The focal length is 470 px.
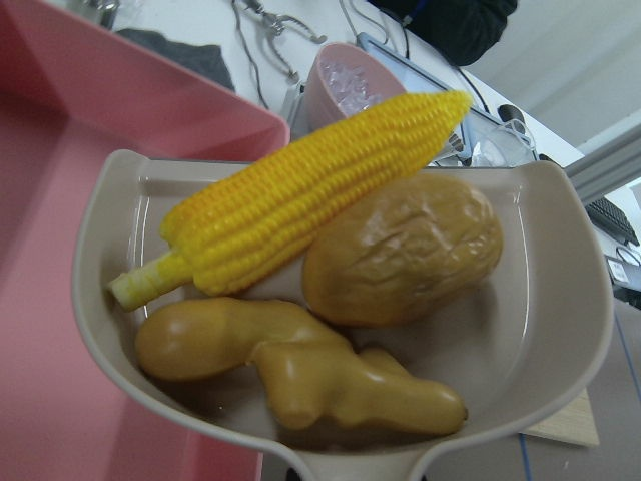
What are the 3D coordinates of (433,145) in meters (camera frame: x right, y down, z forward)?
(0.049, -0.042, 0.202)

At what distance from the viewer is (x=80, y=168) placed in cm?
38.9

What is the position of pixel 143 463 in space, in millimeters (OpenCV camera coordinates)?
(-123, 153, 323)

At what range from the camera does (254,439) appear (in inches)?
5.49

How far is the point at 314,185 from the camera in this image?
0.18 metres

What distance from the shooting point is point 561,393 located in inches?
6.68

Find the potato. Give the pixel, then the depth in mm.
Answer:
[401, 250], 170 mm

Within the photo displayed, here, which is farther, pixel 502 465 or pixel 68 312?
pixel 502 465

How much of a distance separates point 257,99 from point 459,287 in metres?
0.50

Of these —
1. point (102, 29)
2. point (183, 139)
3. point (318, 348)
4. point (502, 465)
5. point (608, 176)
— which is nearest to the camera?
point (318, 348)

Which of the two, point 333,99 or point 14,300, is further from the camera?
point 333,99

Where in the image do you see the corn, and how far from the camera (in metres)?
[310, 210], 0.181 metres

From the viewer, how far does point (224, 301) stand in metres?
0.17

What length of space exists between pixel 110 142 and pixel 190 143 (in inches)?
2.72

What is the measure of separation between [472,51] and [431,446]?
119.0cm

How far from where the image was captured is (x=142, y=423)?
33.3cm

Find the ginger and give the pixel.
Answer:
(301, 376)

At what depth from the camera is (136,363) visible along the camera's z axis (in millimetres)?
169

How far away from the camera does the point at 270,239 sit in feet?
0.58

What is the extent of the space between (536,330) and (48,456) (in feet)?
0.98
